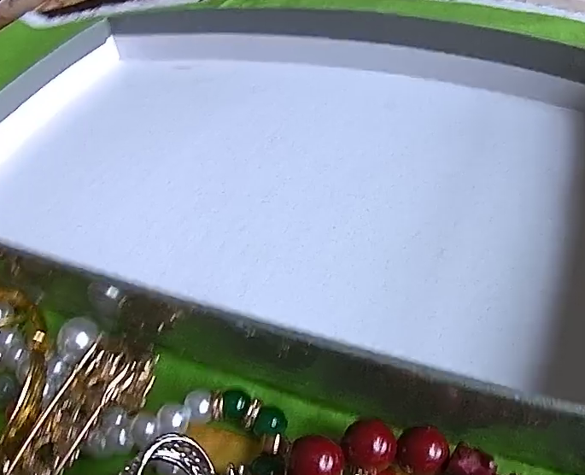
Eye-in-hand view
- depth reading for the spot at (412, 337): 13 cm
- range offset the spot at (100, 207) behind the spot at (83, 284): 7 cm
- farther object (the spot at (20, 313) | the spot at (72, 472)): The spot at (20, 313)
